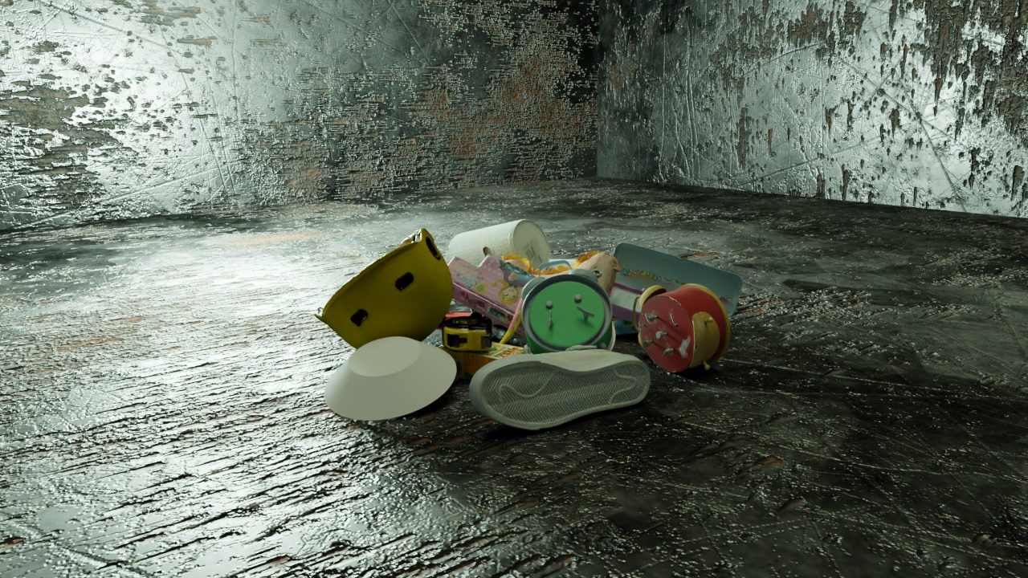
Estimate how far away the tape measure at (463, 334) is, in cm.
102.2
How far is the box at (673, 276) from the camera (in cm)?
118.9
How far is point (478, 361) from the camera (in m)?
1.01
